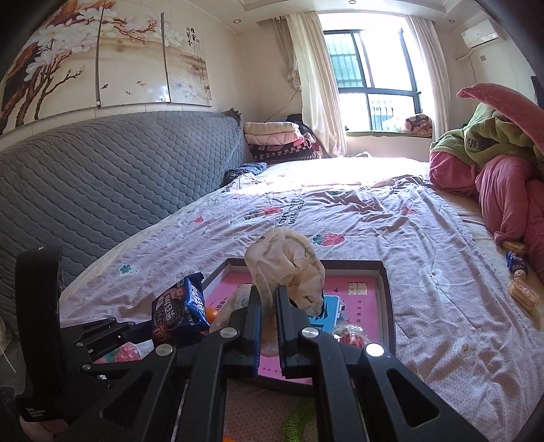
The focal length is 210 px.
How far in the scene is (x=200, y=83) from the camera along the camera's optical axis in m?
1.42

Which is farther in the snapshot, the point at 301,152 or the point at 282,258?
the point at 301,152

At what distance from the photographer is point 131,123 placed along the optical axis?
71.6cm

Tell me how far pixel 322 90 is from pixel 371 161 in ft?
5.13

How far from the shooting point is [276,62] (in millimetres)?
2070

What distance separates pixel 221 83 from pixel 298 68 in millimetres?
1060

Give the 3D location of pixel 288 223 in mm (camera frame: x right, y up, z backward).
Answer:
(51, 42, -577)

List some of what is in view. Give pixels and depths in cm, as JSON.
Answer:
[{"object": "crumpled plastic bag", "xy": [289, 269], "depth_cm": 12.7}]

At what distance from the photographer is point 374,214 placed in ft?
1.76

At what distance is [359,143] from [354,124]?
27.00 inches

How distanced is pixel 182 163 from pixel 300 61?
219.1 cm

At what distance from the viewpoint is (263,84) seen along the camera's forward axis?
2.27 metres

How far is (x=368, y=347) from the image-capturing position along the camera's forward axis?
64 mm

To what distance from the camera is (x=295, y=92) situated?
2.21 m

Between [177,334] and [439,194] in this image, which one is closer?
[177,334]

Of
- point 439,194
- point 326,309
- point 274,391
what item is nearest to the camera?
point 274,391

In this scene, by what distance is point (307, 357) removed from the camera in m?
0.07

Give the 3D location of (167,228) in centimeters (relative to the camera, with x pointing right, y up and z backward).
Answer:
(-37.4, 3.6, -69.8)
